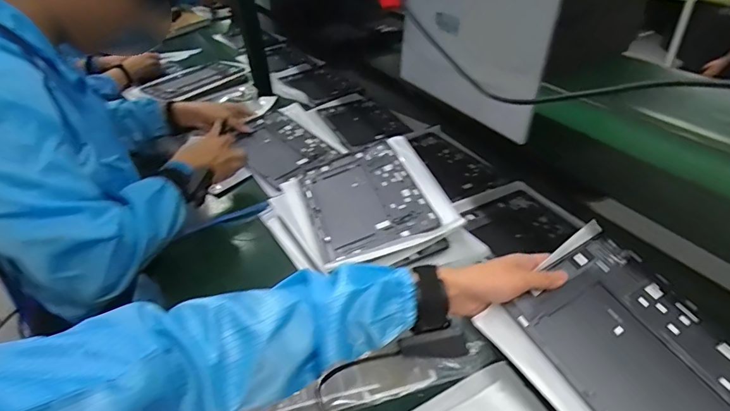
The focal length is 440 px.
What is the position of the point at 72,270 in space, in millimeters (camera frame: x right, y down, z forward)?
(-366, 82, 546)

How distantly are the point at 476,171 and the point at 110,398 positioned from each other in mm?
729

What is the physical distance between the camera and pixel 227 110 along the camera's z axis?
1.00 m

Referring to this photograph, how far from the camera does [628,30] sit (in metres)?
1.18

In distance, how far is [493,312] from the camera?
45.7cm

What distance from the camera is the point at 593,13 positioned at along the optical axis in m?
1.11

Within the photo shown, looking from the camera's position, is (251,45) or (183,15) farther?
(183,15)

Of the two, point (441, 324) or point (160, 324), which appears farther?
point (441, 324)

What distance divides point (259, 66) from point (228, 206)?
508 millimetres

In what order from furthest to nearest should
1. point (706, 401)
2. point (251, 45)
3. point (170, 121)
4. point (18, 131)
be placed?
point (251, 45) > point (170, 121) > point (18, 131) > point (706, 401)

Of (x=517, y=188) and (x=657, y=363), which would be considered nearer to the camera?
(x=657, y=363)

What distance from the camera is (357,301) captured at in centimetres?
40.2

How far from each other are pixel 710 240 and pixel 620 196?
273 millimetres

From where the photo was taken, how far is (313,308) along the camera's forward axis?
382 mm

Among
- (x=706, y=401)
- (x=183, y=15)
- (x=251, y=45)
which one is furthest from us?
(x=183, y=15)

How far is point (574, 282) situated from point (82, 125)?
72.3cm

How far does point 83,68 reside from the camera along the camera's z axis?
131.7 centimetres

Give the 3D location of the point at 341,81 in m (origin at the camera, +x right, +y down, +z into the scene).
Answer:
(-0.067, -0.361, 1.267)

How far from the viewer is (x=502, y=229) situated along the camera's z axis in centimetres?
72.2

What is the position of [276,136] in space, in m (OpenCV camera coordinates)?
(-0.201, -0.158, 0.992)

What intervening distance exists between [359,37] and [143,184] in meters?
1.19

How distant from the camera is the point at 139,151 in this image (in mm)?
1013

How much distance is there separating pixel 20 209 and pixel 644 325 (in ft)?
2.30
